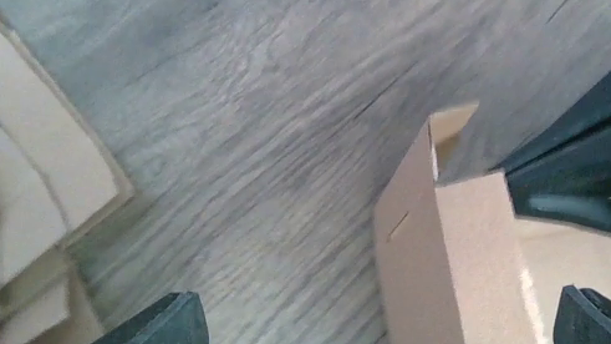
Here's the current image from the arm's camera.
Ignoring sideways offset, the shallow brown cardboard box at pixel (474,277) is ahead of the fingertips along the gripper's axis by 0.079 m.
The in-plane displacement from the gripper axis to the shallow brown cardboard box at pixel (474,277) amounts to 0.037 m to the right and 0.057 m down.
